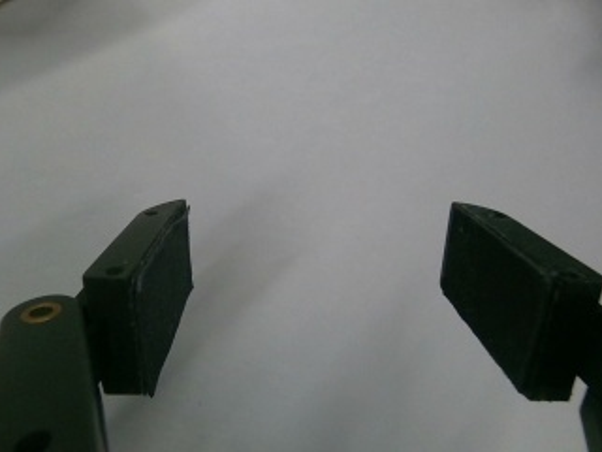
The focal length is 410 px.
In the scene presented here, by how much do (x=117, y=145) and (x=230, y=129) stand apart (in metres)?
0.044

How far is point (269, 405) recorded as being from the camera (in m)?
0.132

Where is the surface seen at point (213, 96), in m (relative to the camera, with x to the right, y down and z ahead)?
(-0.037, -0.054, 0.168)

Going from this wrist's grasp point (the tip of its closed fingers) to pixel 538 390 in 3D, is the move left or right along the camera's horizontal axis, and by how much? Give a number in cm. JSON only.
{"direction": "right", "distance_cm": 4.1}

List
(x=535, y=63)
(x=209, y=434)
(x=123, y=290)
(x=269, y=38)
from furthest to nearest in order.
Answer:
(x=535, y=63) → (x=269, y=38) → (x=209, y=434) → (x=123, y=290)

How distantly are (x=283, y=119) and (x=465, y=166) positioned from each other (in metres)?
0.097

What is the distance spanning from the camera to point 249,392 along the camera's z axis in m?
0.131

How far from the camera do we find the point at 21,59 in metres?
0.142

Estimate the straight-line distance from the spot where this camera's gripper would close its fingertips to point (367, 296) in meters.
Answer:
0.059

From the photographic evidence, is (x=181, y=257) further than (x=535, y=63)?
No

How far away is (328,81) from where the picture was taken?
195 millimetres

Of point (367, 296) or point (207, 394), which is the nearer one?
point (207, 394)

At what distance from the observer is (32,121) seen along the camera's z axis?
136 millimetres

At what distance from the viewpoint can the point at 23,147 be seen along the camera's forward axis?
0.431ft

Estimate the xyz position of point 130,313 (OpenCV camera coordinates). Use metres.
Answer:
(-0.029, 0.015, 0.067)

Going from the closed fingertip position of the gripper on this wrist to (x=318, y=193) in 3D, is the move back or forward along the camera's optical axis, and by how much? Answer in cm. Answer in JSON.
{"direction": "forward", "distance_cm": 5.8}

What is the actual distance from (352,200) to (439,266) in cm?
4.7

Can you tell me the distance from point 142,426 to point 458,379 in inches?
4.60

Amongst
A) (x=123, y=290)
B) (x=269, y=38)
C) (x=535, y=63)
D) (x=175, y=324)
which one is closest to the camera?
(x=123, y=290)

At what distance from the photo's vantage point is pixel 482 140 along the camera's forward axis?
0.222m

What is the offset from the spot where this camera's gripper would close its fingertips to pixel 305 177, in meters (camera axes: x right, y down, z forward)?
(-0.001, -0.022, 0.058)

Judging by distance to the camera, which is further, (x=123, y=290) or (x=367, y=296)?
(x=367, y=296)

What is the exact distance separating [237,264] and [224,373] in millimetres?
37

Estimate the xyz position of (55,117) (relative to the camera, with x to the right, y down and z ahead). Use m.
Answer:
(-0.087, -0.038, 0.139)

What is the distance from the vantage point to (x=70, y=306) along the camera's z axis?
6.8cm

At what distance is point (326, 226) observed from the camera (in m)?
0.165

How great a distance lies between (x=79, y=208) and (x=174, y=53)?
0.258 ft
